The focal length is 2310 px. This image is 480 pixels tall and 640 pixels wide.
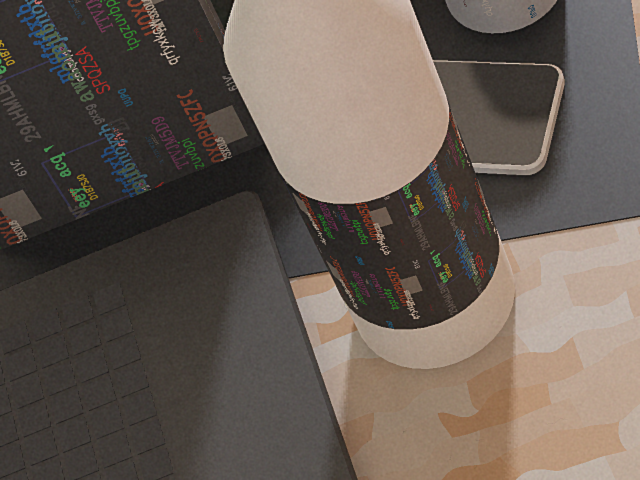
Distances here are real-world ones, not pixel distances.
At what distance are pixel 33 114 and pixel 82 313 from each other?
0.113 meters

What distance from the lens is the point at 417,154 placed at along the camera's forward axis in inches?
42.30

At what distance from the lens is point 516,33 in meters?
1.317

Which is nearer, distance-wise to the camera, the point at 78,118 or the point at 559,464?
the point at 559,464

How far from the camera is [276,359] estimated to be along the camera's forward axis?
1.223 metres

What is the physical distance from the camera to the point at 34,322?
1.280 meters

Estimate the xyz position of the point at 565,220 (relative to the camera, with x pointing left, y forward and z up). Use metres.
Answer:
(-0.131, 1.237, 0.010)

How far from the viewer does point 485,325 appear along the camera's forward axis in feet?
3.923

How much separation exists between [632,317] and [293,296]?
7.22 inches

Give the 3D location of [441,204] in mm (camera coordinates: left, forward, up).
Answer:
(-58, 1110, 17)

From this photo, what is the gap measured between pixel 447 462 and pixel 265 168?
226 millimetres

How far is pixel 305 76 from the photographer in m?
1.017

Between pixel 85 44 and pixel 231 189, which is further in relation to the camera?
pixel 231 189

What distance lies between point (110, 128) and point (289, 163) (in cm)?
22.7

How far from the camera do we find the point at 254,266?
126.1cm

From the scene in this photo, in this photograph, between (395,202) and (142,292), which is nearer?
(395,202)

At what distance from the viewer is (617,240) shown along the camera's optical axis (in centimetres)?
122.3

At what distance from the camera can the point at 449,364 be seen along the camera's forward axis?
3.957 feet

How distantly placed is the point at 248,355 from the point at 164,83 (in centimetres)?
15.7

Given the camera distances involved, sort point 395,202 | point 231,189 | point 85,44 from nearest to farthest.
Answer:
1. point 395,202
2. point 85,44
3. point 231,189

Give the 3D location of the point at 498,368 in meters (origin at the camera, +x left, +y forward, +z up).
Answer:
(-0.093, 1.199, -0.067)

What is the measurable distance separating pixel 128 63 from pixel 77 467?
0.217 m

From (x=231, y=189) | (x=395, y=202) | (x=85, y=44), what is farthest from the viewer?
(x=231, y=189)
